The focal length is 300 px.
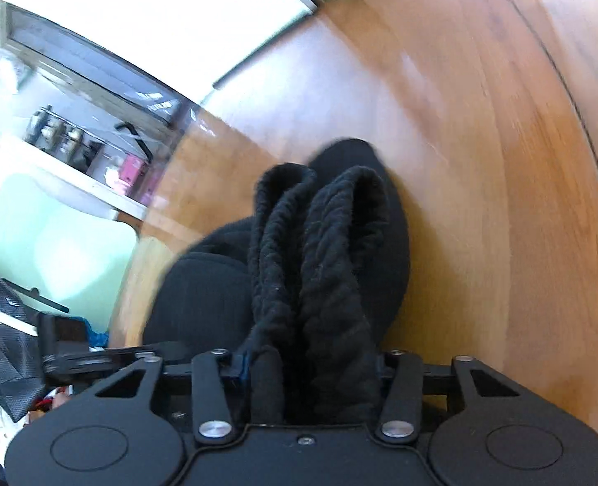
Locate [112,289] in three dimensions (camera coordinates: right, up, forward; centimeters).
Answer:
(-64.3, -14.7, 91.9)

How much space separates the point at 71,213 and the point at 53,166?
8.12 inches

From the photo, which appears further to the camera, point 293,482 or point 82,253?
point 82,253

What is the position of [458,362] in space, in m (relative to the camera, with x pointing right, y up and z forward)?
(0.049, -0.036, 0.080)

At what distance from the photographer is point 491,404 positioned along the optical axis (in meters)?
0.057

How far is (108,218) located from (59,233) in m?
0.199

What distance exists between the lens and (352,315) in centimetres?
10.0

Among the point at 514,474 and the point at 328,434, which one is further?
the point at 328,434

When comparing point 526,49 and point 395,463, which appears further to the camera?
point 526,49

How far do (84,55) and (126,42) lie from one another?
993 millimetres

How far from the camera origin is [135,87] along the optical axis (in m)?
1.941

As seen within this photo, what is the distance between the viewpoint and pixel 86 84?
169.8 cm

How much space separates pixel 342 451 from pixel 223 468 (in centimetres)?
2.3

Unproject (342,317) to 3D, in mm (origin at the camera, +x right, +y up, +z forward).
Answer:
(15, -25, 100)

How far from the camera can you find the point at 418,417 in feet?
0.189

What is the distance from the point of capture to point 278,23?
2.771 feet

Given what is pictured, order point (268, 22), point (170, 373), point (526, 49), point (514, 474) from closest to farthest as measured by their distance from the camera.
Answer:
point (514, 474), point (170, 373), point (526, 49), point (268, 22)

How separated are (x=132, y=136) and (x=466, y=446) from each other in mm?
2485

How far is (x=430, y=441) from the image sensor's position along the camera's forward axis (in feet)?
0.164

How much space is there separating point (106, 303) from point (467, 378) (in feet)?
3.651

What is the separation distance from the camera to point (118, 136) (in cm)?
192.1

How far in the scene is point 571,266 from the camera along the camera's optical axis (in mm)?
114

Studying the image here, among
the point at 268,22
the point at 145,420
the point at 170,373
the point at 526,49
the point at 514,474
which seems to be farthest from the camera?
the point at 268,22
